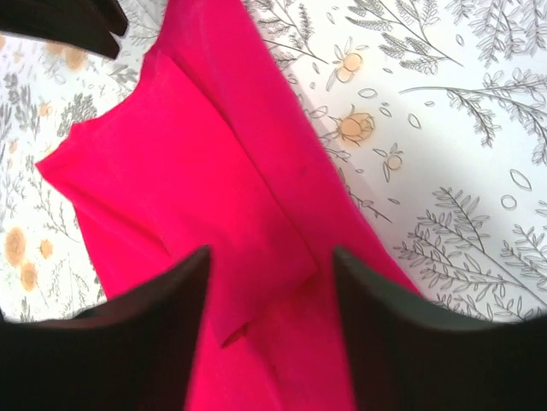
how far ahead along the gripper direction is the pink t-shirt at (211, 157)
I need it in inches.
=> 3.2 in
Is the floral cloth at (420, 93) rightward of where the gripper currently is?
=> Yes
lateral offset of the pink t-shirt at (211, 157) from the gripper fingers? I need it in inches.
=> 1.5 in left
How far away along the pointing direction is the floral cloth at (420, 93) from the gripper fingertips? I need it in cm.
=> 7.7 cm
